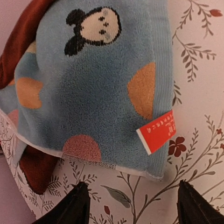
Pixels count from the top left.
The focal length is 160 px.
The fingertips lie closer to one of the dark red towel at (18, 42) and the light blue towel at (92, 84): the light blue towel.
